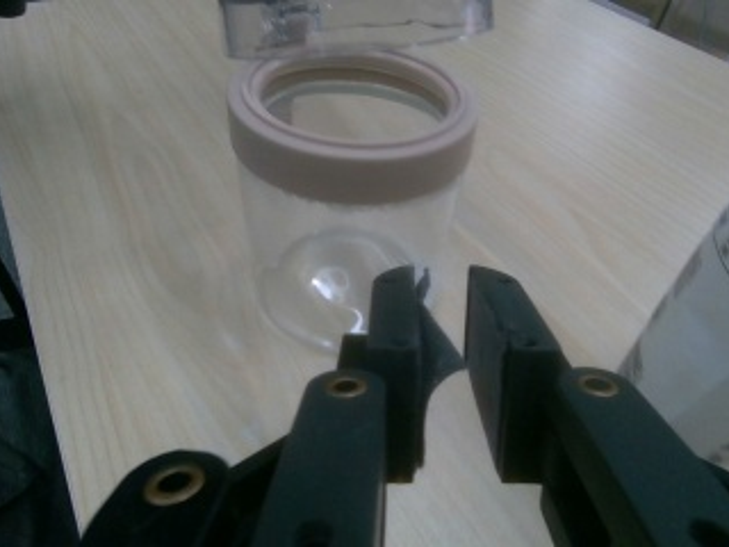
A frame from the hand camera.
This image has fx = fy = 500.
Query: If I'm looking through this camera, how far away is pixel (721,272)? Use a full sentence.
Result: Looking through the camera, pixel (721,272) is about 11.2 centimeters away.
Query: What's the distance to pixel (342,172) from the camera position? Use a full sentence.
Result: The z-distance from the camera to pixel (342,172) is 13.6 centimeters.
Query: Can you tell me which is farther away, pixel (329,343) or pixel (117,513)? Use a full sentence.
Result: Comparing pixel (117,513) and pixel (329,343), the more distant object is pixel (329,343).
Query: Can you tell if pixel (83,297) is closer to the camera than pixel (194,126)? (yes/no)
Result: yes
Query: Tell me how far it is between pixel (329,343) and pixel (342,172). Use a full sentence.
Result: Between pixel (329,343) and pixel (342,172), the distance is 8.6 centimeters.
Query: How far does pixel (518,69) lie from the point of view of this shot? Use a full sentence.
Result: Relative to the camera, pixel (518,69) sits at a depth of 41.1 centimeters.
Query: From pixel (194,126), how far is pixel (83,297)? Use a full sentence.
Result: Measured in 3D, the distance from pixel (194,126) to pixel (83,297) is 14.3 centimeters.
